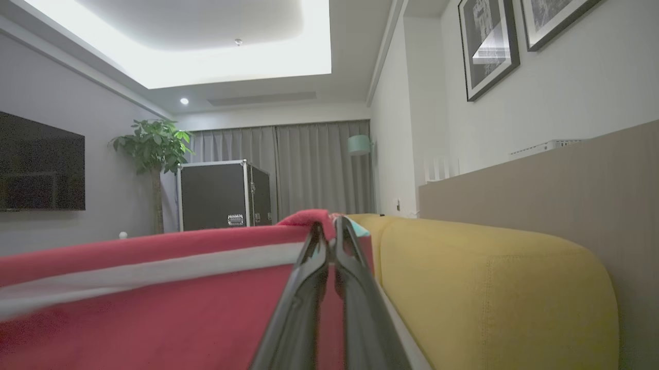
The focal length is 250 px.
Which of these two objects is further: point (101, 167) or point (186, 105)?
point (186, 105)

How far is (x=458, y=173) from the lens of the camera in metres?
1.67

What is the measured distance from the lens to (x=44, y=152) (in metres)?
1.90

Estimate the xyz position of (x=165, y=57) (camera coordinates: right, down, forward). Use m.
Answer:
(-1.567, -1.420, 2.370)

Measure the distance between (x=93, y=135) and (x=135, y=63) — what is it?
81.5 cm

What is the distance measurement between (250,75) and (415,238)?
267.6cm

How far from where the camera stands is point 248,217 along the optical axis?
255.1 cm

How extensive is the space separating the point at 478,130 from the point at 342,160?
2.30 m

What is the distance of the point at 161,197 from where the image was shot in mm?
3134

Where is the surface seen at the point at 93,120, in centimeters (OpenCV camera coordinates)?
(-231.7, -84.1, 241.4)

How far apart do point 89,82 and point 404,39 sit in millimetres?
2924

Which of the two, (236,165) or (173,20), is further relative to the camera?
(236,165)

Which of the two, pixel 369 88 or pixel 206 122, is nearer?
pixel 369 88

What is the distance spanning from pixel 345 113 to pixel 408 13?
179.2 centimetres

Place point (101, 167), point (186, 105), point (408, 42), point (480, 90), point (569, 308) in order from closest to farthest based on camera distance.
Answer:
1. point (569, 308)
2. point (480, 90)
3. point (408, 42)
4. point (101, 167)
5. point (186, 105)

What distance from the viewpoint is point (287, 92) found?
3229 millimetres

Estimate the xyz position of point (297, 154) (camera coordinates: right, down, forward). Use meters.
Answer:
(-0.464, -0.726, 3.627)

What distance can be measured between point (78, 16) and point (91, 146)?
3.751 feet

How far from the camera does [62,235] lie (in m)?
2.08

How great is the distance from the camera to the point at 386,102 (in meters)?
2.50

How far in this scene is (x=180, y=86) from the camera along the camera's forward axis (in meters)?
2.96

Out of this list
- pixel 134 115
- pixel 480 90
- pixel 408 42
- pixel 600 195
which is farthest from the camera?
pixel 134 115

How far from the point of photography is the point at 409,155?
185.0cm
